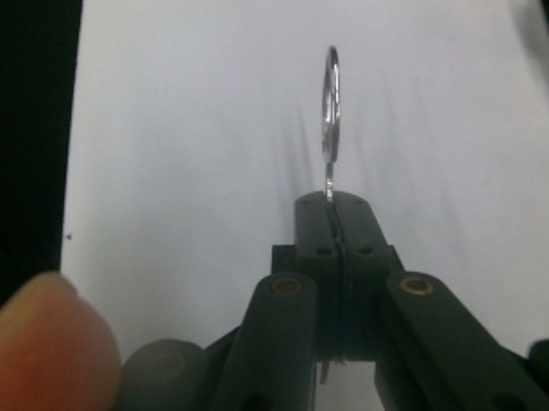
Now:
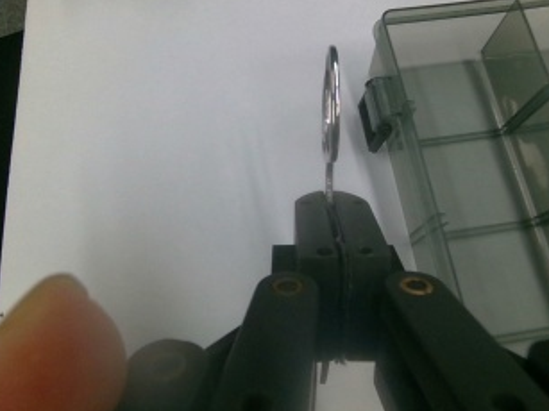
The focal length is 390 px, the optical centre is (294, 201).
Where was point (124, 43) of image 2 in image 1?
out of view
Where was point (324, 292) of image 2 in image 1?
on the gripper
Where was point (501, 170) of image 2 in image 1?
out of view
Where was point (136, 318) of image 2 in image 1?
[240, 253]
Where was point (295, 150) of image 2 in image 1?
[447, 50]
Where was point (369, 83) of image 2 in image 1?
out of view
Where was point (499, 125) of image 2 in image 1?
out of view
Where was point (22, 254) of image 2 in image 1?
[94, 166]
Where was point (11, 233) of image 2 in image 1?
[80, 139]
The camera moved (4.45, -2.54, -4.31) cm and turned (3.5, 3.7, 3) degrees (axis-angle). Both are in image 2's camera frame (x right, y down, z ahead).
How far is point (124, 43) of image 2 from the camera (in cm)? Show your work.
Same point in image 1: out of view, so can't triangulate
Depth ~ 21.9 cm
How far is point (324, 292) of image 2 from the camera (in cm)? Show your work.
Same point in image 1: it moves with the camera, so can't triangulate
Depth ~ 8.0 cm
